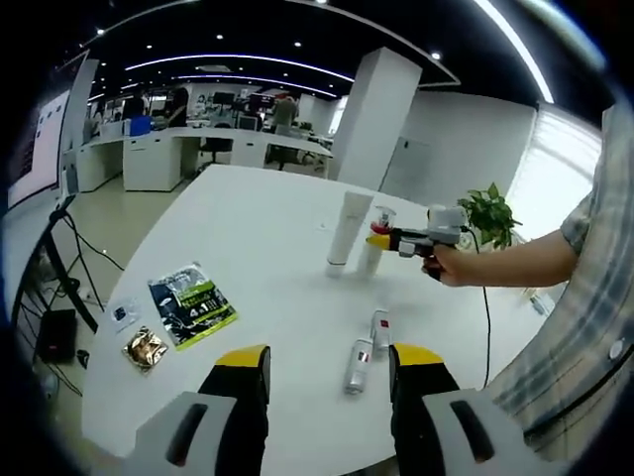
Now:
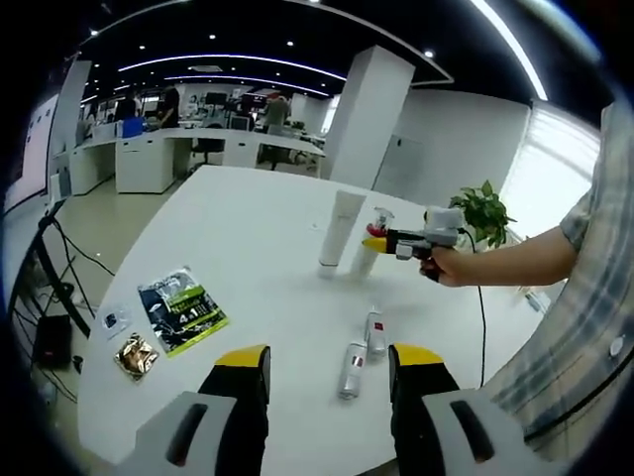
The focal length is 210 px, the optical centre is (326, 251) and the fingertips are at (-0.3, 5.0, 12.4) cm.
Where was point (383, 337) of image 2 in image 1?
[388, 335]
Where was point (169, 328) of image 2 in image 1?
[179, 322]
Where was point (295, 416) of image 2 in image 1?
[298, 413]
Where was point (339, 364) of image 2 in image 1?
[344, 362]
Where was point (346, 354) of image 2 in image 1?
[351, 351]
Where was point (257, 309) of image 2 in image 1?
[265, 306]
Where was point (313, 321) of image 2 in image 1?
[320, 319]
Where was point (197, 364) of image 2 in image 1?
[206, 358]
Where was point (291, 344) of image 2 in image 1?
[296, 342]
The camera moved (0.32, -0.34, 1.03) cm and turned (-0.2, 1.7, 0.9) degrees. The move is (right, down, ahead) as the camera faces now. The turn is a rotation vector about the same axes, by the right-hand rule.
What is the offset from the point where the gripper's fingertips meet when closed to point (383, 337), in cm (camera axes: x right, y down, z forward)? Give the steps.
In image 1: (388, 335)
Lens distortion: small
Without the rotation = (388, 335) rotated by (0.2, -1.7, -0.9) degrees = (382, 333)
Disparity in y = 333 - 337 = -4 px, too small to triangulate
Depth ~ 31.4 cm
Right of the camera ~ 9.4 cm
Down from the camera ~ 14.1 cm
From the fingertips = (right, down, depth) - fingertips = (9.4, 14.1, 31.4) - (-0.3, 5.0, 12.4) = (9.7, 9.1, 19.0) cm
Between the fingers? no
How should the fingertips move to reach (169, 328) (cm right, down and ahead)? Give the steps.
In image 1: (179, 322)
Lens distortion: too large to triangulate
Depth ~ 23.1 cm
Right of the camera ~ -23.3 cm
Down from the camera ~ 11.5 cm
From the fingertips = (right, down, depth) - fingertips = (-23.3, 11.5, 23.1) - (-0.3, 5.0, 12.4) = (-23.0, 6.5, 10.7) cm
Between the fingers? no
